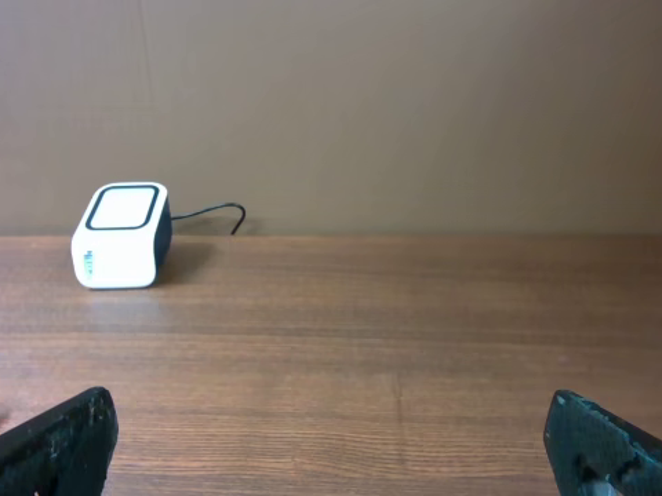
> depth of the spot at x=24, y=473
6.8 centimetres
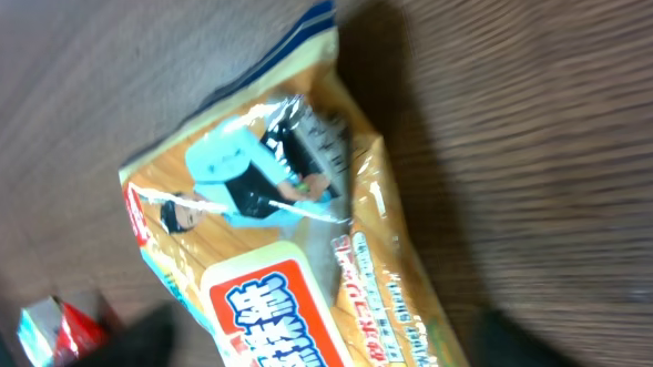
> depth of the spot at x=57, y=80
23.0 centimetres
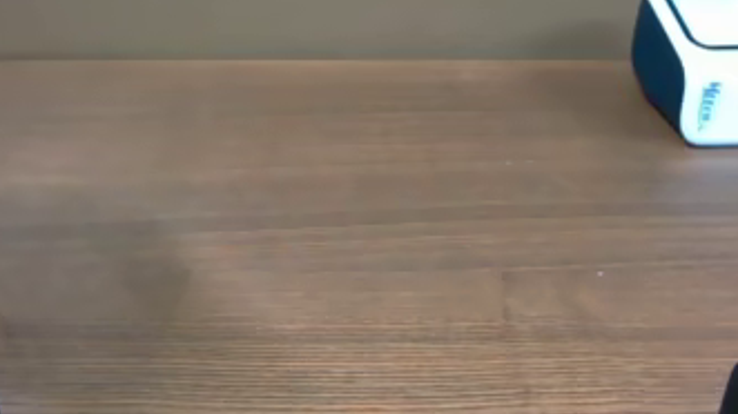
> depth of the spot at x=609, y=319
35.8 centimetres
